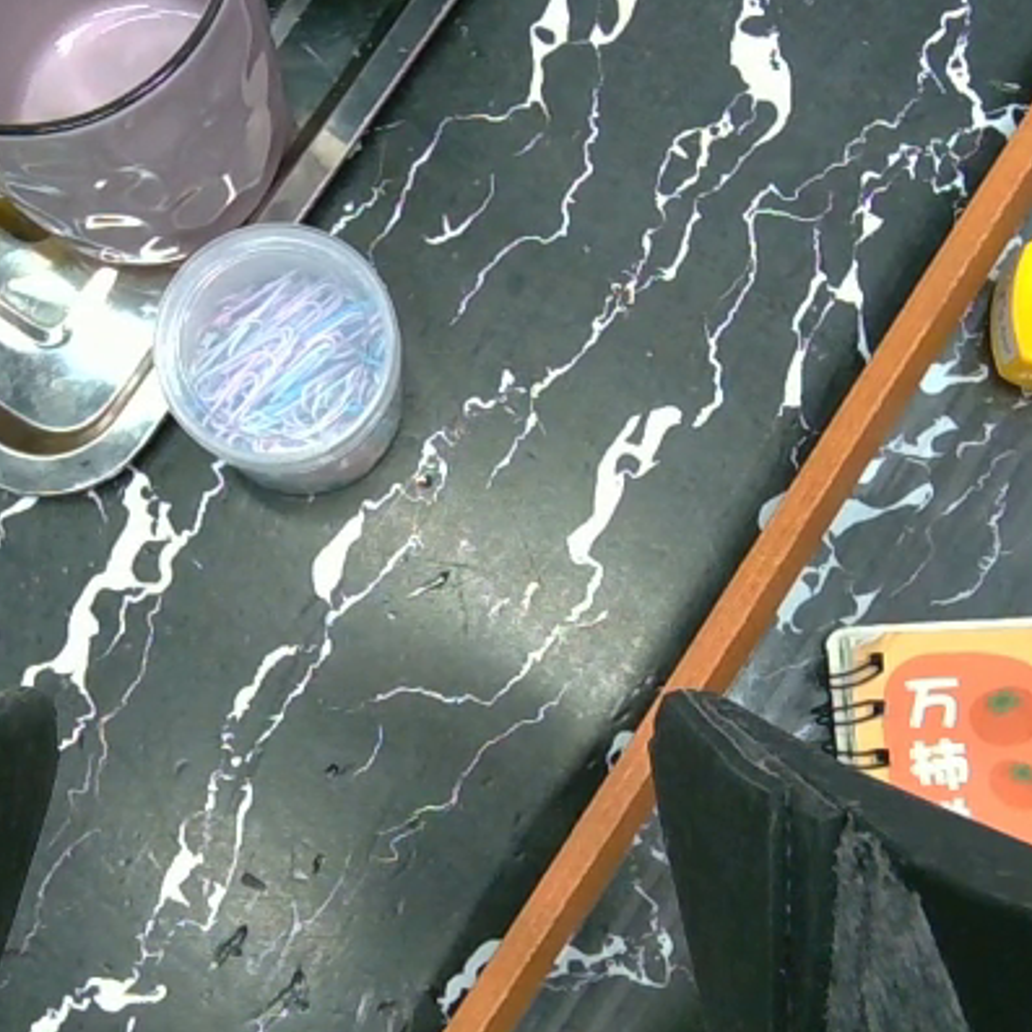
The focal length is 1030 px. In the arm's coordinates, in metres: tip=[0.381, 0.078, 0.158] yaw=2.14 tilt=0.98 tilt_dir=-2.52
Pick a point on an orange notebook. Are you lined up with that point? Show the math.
Orange notebook: at (1025, 726)
Spot straight below the gripper: (405, 702)
Offset right in the picture ≈ 0.162 m
Offset up in the picture ≈ -0.006 m
Picture right, in the arm's axes = (cos(yaw), sin(yaw)) = (cos(2.14), sin(2.14)) = (-0.539, 0.842)
Picture up, in the arm's axes = (-sin(yaw), cos(yaw)) = (-0.842, -0.539)
Move = offset right × picture right + offset up × picture up = 0.162 × (-0.539, 0.842) + (-0.006) × (-0.842, -0.539) = (-0.082, 0.140) m
New position = tip + move = (0.381, 0.078) + (-0.082, 0.140) = (0.299, 0.218) m
Distance to move = √((-0.082)² + 0.140²) = 0.162 m
Lined up (within 0.02 m)? 0.162 ≥ 0.02, so no
